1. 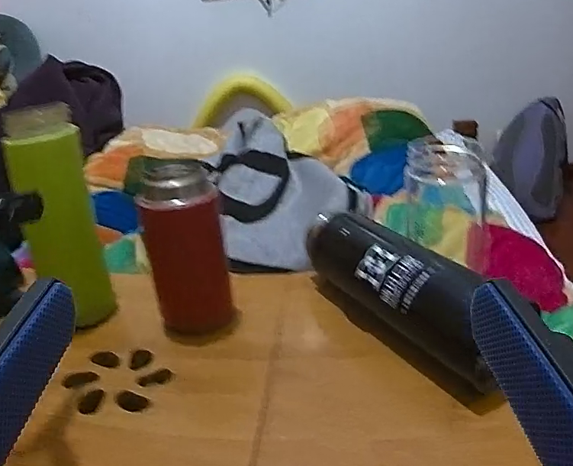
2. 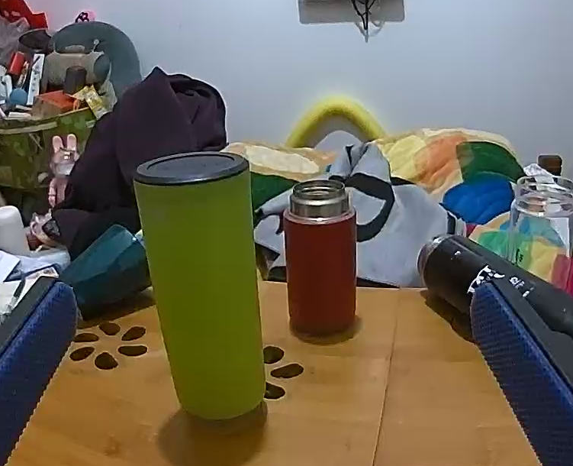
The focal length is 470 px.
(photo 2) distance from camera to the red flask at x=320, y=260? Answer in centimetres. 38 cm
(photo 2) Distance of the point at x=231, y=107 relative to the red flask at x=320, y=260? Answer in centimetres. 171 cm
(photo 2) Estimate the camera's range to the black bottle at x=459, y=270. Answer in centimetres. 40 cm
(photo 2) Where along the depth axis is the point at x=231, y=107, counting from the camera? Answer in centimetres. 198 cm
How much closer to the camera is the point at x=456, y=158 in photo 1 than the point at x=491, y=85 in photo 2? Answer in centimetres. 134 cm
